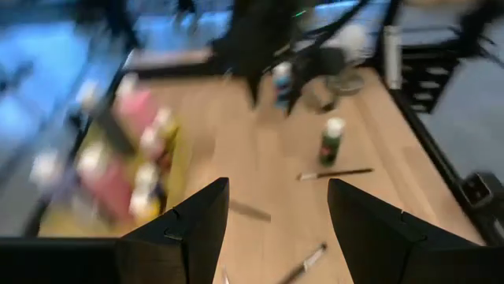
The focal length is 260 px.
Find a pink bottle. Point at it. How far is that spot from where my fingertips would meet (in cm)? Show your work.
Where the fingertips would meet: at (278, 189), depth ≈ 11.0 cm
Pink bottle: at (100, 169), depth ≈ 32.7 cm
Forward = object depth − fingertip depth = 32.7 − 11.0 = 21.7 cm
Right of the fingertips ≈ -20.9 cm
Down from the fingertips ≈ 1.3 cm
Straight-line distance = √(forward² + right² + down²) = √(21.7² + (-20.9)² + 1.3²) = 30.2 cm
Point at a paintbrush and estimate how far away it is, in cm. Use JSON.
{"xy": [303, 177], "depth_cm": 47.7}
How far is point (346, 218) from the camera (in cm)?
8.8
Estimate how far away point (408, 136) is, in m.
0.532
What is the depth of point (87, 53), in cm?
272.0
